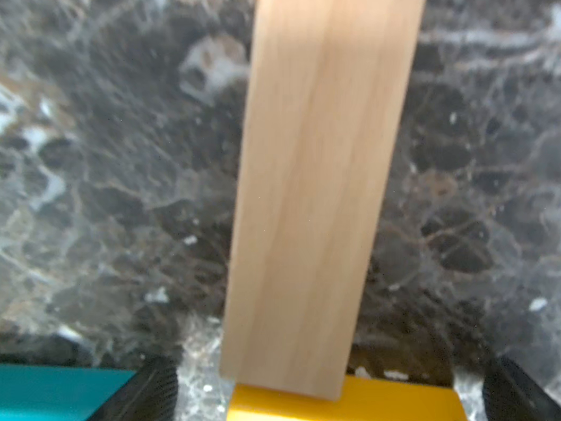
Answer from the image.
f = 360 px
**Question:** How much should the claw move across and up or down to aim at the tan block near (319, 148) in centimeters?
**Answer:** 0.2cm left / 6.0cm up

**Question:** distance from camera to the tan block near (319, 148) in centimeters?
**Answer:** ~7.0cm

